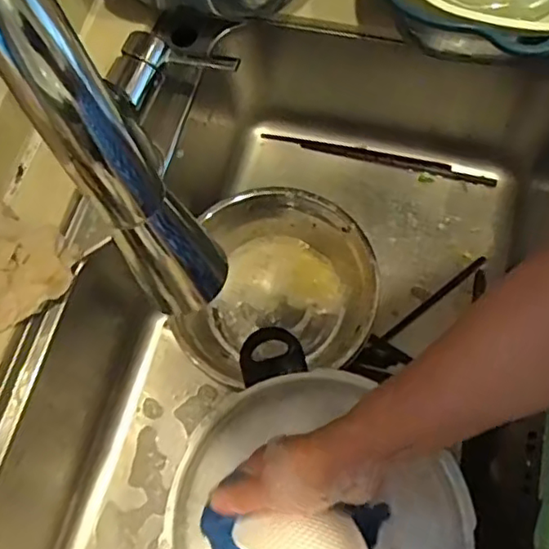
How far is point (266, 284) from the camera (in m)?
0.613
